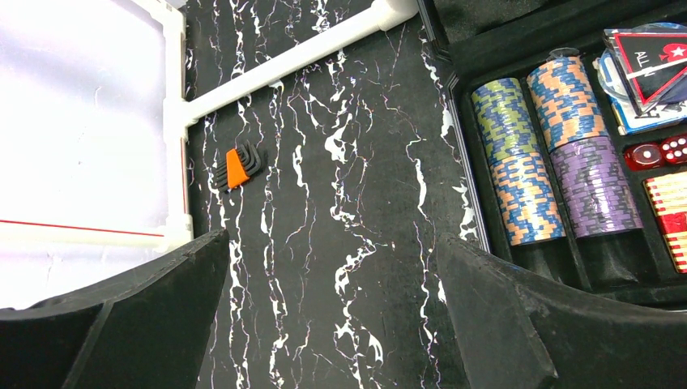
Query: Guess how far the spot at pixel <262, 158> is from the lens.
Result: about 45.3 centimeters
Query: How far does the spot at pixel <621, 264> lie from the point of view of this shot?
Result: about 25.5 centimeters
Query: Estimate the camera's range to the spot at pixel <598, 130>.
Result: about 24.9 centimeters
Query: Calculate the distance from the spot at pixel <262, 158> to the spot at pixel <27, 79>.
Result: about 28.2 centimeters
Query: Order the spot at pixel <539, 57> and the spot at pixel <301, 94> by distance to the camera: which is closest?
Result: the spot at pixel <539, 57>
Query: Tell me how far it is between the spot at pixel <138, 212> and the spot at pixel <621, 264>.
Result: about 53.1 centimeters
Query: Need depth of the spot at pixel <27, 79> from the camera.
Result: about 40.2 centimeters
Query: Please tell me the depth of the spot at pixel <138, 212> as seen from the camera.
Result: about 47.7 centimeters
